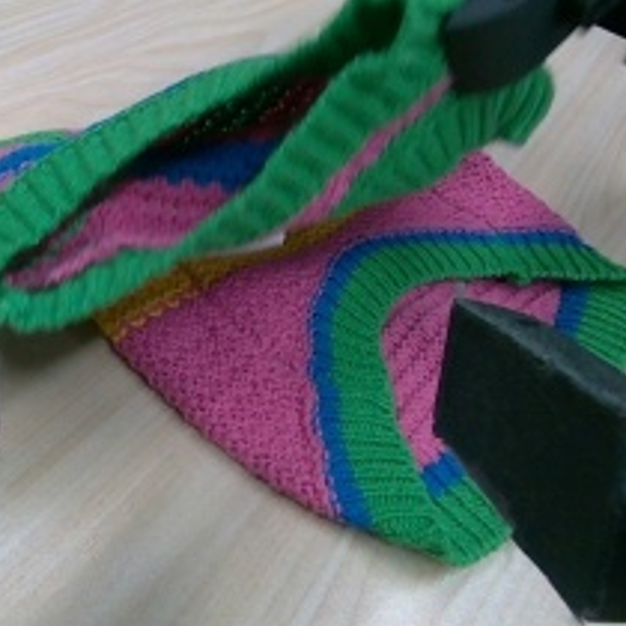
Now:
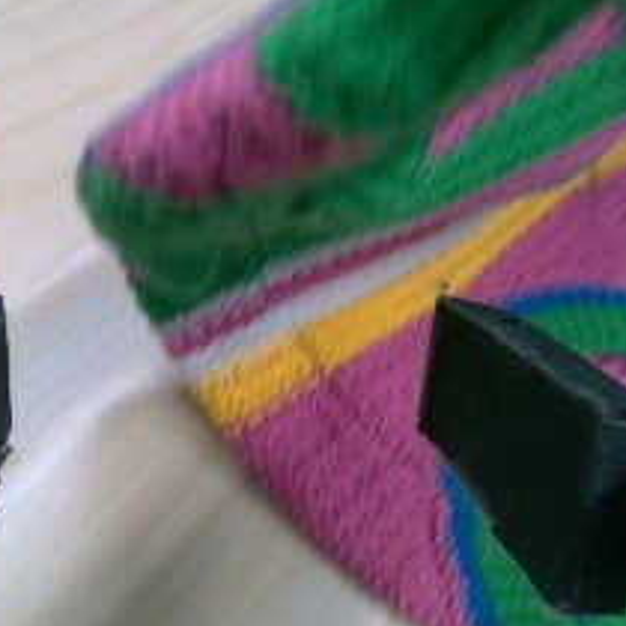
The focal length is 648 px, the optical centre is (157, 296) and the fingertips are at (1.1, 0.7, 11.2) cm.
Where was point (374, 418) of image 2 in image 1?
[247, 323]
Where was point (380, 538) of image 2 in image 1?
[252, 420]
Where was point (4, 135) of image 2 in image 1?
out of view
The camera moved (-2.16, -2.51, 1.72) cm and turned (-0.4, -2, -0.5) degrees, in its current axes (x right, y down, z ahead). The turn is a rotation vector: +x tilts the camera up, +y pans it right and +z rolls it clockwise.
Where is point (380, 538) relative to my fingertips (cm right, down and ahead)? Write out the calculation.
In image 1: (252, 420)
Lens distortion: small
Corrected for the turn = (252, 420) rotated by (0.4, 2, 0.5) degrees = (274, 417)
Shift in y = 417 - 538 = -121 px
Pixels from centre = 417 - 296 = 121 px
Depth = (focal length * move down - pixels from centre * move ahead) / shift = (648 * (-2.51) - 121 * 1.72) / (-121) = (-1626.48 - 208.12) / (-121) = -1834.6 / (-121) = 15.2 cm
Right of the camera = (x - centre x) * depth / focal length = (380 - 157) * 15.2 / 648 = 5.2 cm
Down from the camera = (y - centre y) * depth / focal length = (538 - 296) * 15.2 / 648 = 5.7 cm
Offset = (right, down, depth) - fingertips = (5.2, 5.7, 15.2) - (1.1, 0.7, 11.2) = (4.1, 5.0, 4.0) cm
Between the fingers? no
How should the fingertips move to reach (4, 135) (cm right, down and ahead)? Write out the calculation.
In image 1: out of view, so can't triangulate
Estimated depth ~ 22.6 cm
Right of the camera = (x - centre x) * depth / focal length = (4 - 157) * 22.6 / 648 = -5.3 cm
Down from the camera = (y - centre y) * depth / focal length = (135 - 296) * 22.6 / 648 = -5.6 cm
Offset = (right, down, depth) - fingertips = (-5.3, -5.6, 22.6) - (1.1, 0.7, 11.2) = (-6.4, -6.3, 11.4) cm
Between the fingers? no
